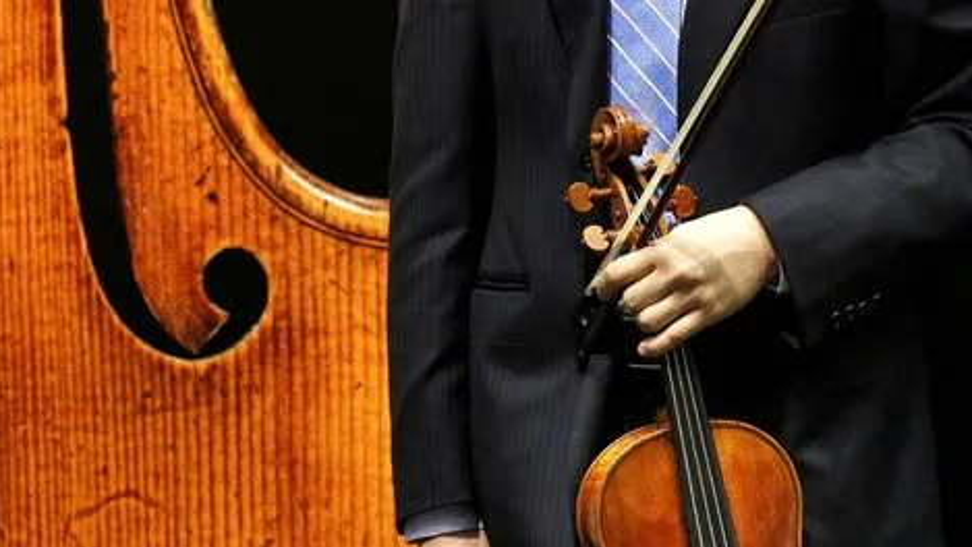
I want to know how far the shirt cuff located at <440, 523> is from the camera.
I'd say 265.3 cm.

